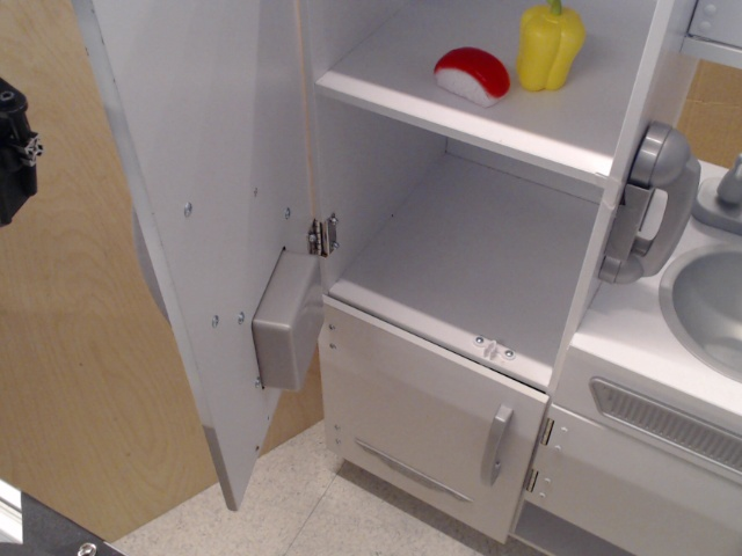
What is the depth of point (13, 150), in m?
0.286
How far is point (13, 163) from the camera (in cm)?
29.5
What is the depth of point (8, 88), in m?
0.277
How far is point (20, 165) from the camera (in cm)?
31.5
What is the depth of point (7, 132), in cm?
28.6
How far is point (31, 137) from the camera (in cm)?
28.8
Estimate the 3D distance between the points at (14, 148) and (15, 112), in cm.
1.9
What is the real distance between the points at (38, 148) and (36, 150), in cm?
0.2
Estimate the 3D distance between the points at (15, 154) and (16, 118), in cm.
1.7
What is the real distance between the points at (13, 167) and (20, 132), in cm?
2.1
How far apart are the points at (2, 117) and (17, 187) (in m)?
0.044
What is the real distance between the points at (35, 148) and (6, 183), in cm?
2.0
